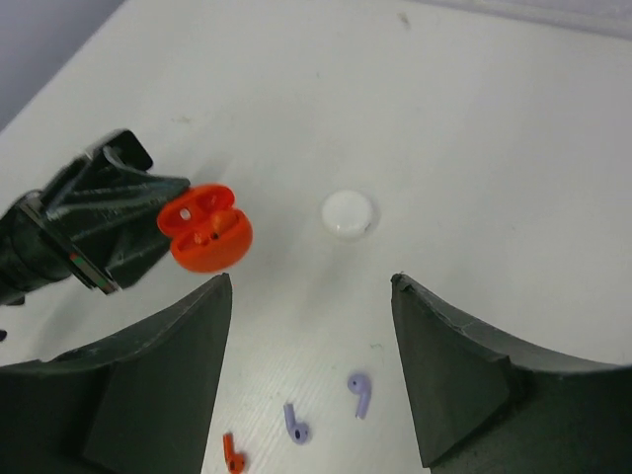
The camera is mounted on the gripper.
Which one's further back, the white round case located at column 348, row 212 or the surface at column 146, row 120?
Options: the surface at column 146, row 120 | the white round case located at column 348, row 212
the surface at column 146, row 120

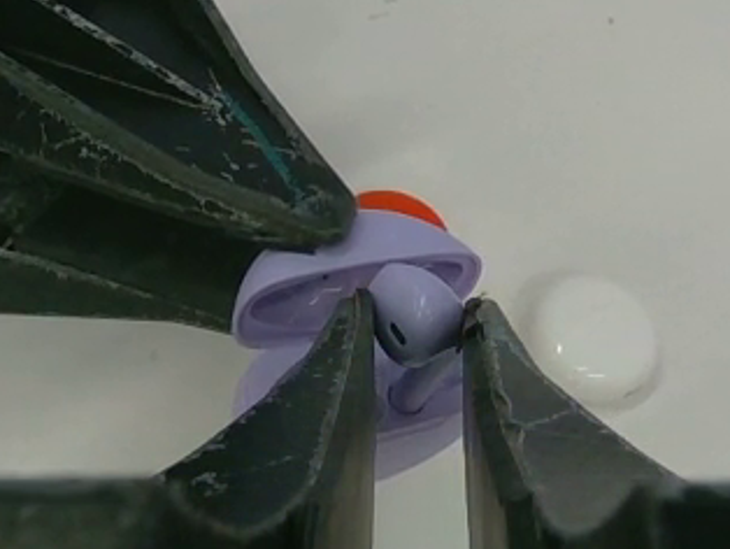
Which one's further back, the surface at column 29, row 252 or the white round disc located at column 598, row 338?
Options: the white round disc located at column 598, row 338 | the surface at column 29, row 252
the white round disc located at column 598, row 338

